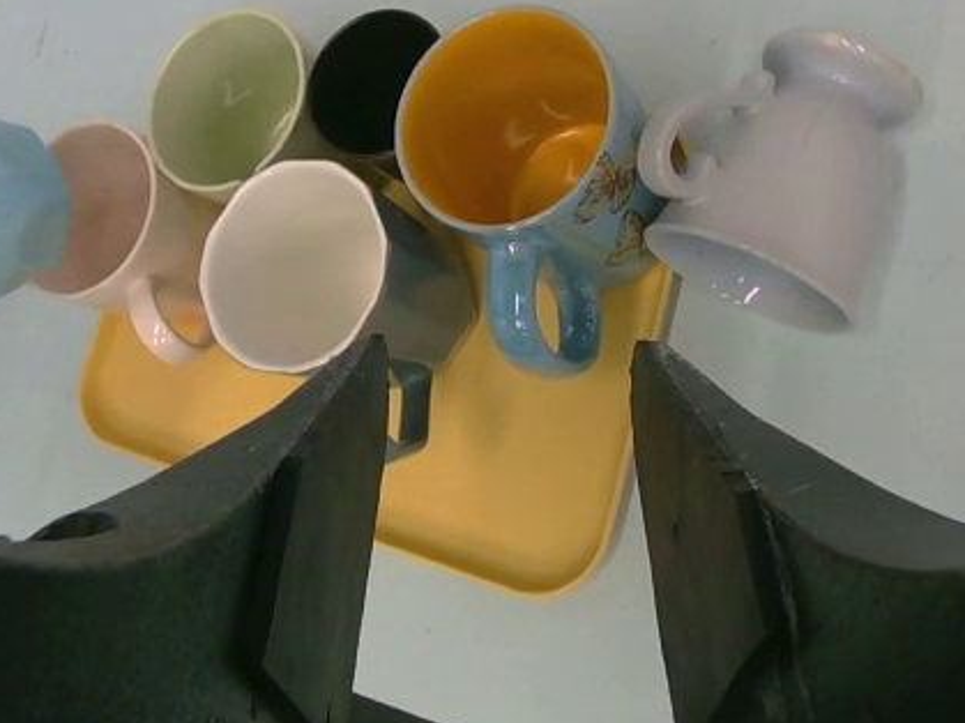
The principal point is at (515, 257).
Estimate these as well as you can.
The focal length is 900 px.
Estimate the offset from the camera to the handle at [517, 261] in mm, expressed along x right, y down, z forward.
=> [1, 1, 311]
